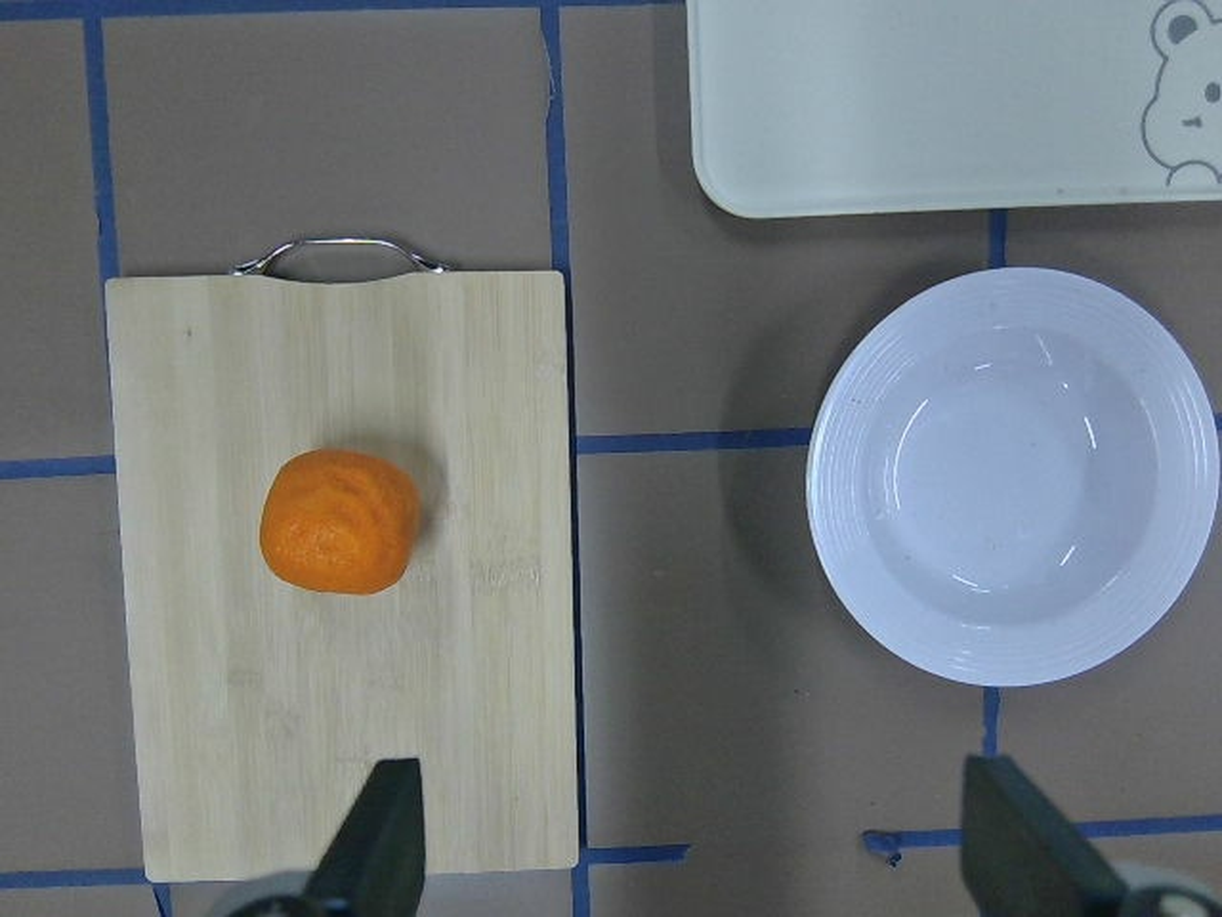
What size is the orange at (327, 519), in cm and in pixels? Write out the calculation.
Real size ~ 7.5 cm
Edge pixels: (262, 510), (418, 533)
Apparent size = sqrt((418 - 262)**2 + (533 - 510)**2) = 158 px
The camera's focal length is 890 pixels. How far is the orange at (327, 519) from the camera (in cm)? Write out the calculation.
Distance = focal length * real size / apparent size = 890 * 7.5 / 158 = 42.2 cm
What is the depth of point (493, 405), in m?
0.488
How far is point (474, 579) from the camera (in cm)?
49.5
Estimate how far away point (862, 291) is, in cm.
49.7
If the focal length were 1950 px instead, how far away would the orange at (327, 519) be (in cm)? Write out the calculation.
Distance = focal length * real size / apparent size = 1950 * 7.5 / 158 = 92.6 cm
